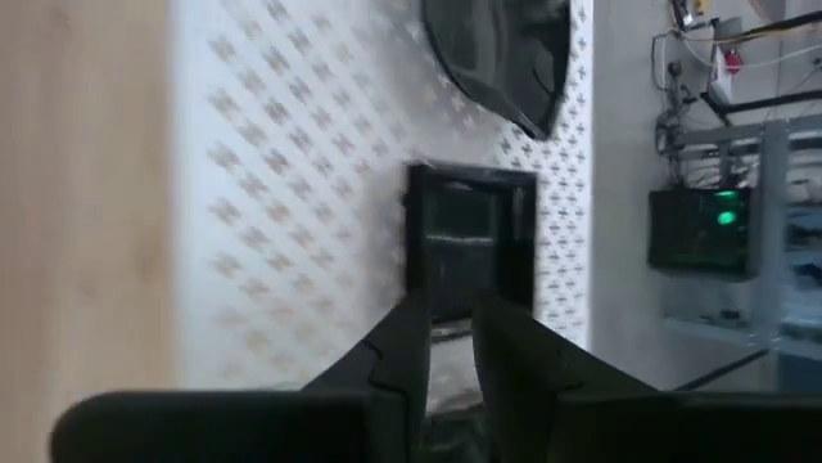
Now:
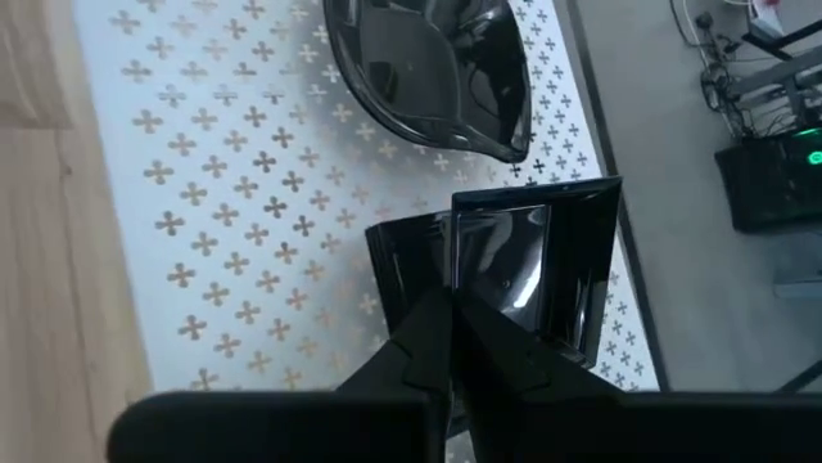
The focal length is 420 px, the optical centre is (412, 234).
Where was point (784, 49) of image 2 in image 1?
[728, 116]
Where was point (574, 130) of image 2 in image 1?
[580, 129]
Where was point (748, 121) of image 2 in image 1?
[683, 170]
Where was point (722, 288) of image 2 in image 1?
[622, 311]
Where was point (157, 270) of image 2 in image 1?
[208, 148]
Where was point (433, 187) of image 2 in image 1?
[456, 144]
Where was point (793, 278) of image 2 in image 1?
[678, 315]
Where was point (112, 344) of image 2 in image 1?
[80, 218]
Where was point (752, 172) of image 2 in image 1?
[673, 217]
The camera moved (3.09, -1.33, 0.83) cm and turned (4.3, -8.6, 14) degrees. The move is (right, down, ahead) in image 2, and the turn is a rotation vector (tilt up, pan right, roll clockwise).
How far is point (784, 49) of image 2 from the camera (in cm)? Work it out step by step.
Match in image 1: (728, 116)
Lens distortion: small
With the camera's turn undone = (728, 116) rotated by (-4.3, 8.6, -14) degrees = (788, 48)
Parallax in x = 788 - 784 = 4 px, too small to triangulate
Depth ≈ 235.7 cm
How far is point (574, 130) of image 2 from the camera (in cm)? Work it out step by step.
Match in image 1: (580, 129)
Lens distortion: small
With the camera's turn undone = (580, 129) rotated by (-4.3, 8.6, -14) degrees = (624, 109)
Parallax in x = 624 - 574 = 50 px
Pixels from centre = 624 - 412 = 212 px
Depth = (focal length · move right - pixels from centre · move ahead) / parallax = (420 · 3.09 - 212 · 0.83) / 50 = (1297.8 - 175.96) / 50 = 1121.84 / 50 = 22.4 cm
